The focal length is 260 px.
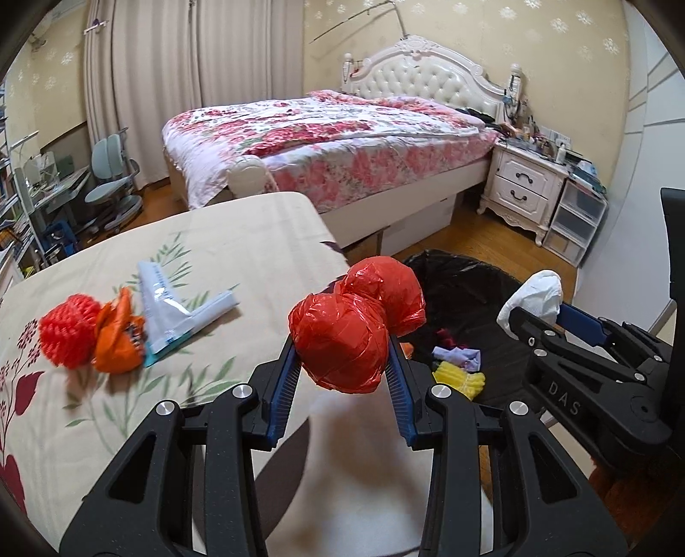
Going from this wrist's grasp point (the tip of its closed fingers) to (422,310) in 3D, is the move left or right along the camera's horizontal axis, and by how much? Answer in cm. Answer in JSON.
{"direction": "right", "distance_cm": 3.9}

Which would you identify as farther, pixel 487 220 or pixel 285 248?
pixel 487 220

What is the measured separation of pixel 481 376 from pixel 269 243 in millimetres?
291

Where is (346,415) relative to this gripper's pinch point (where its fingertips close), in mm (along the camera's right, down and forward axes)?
(2, 48, 13)

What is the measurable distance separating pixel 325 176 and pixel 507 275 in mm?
540

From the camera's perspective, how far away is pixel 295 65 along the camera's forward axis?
237.8cm

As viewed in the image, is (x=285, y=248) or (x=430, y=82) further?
(x=430, y=82)

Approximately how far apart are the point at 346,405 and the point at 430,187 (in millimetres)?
1151

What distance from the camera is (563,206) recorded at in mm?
1198

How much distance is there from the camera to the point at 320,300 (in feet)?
0.319

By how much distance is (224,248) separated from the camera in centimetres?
26.3

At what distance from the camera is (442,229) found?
1502mm

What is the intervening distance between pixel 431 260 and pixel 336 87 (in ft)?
10.289

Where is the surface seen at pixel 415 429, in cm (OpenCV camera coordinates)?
(2.0, 4.3, 6.4)

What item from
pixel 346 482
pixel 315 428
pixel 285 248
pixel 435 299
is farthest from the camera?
pixel 435 299

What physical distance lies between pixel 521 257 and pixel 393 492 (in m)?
1.618

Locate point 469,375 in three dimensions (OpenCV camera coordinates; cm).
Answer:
(15.2, 11.8, 27.8)

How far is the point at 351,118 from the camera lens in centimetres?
91.6

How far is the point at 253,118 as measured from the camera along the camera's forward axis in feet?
3.338

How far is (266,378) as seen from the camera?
83 mm

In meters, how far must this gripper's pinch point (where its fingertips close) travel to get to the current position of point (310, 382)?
0.048

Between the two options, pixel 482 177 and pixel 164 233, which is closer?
pixel 164 233

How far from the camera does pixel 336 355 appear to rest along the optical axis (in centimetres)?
9.2

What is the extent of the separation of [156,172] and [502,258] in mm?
3109

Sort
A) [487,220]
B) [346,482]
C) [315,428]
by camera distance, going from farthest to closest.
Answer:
[487,220]
[315,428]
[346,482]

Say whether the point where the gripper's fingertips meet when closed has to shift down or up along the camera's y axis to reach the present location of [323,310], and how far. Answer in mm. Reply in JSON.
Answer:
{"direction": "up", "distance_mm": 23}

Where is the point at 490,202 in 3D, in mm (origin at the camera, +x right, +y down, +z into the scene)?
(1024, -521, 1585)
